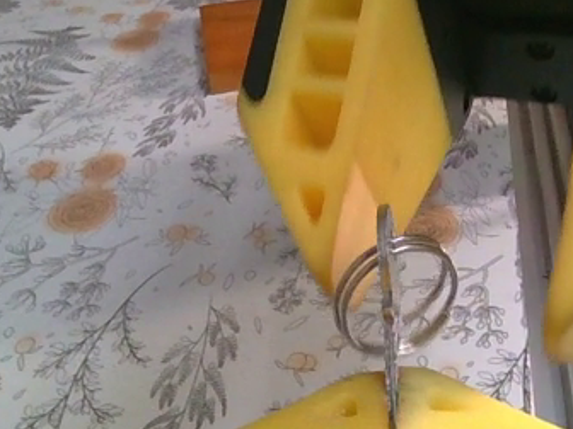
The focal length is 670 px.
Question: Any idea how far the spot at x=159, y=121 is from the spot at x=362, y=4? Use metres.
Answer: 0.373

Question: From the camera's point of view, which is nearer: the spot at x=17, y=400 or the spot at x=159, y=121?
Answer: spot at x=17, y=400

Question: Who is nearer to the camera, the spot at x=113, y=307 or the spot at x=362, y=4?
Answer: spot at x=362, y=4

